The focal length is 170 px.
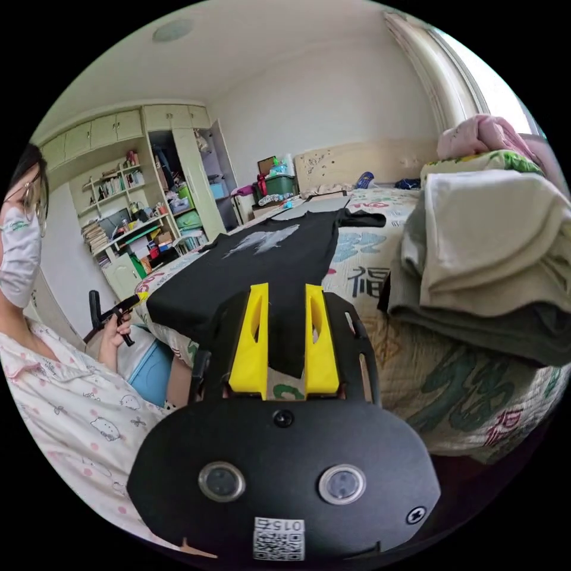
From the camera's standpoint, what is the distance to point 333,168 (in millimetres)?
2707

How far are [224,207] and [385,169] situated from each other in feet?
12.99

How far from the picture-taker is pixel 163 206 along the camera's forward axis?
9.257 ft

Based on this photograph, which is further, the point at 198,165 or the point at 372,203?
the point at 198,165

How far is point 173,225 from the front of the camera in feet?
10.01

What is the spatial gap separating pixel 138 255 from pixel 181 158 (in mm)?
2421

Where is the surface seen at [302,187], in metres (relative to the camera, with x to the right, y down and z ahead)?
(0.431, -2.162, 3.191)

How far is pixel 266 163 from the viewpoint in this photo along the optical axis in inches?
127.70

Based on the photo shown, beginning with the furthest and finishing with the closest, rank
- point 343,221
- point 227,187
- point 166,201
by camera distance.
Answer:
point 227,187
point 166,201
point 343,221

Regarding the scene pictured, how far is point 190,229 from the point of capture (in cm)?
345.2

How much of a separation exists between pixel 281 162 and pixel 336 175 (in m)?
1.26

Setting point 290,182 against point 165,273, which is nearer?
point 165,273

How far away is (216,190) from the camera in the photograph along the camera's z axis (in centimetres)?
383.0

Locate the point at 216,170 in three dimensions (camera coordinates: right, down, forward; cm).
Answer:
(-180.6, -326.1, 373.5)

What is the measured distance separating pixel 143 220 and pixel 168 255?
97.5 centimetres

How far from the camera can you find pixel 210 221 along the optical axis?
3779mm

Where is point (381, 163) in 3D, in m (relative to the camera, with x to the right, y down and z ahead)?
(1.796, -2.268, 2.201)

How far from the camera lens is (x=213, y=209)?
12.412ft

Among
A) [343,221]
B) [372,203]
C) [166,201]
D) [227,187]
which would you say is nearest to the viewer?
[343,221]

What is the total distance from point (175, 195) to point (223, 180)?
4.867 ft

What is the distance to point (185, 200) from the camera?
319.0 centimetres

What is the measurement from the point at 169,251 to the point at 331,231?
3.67 metres
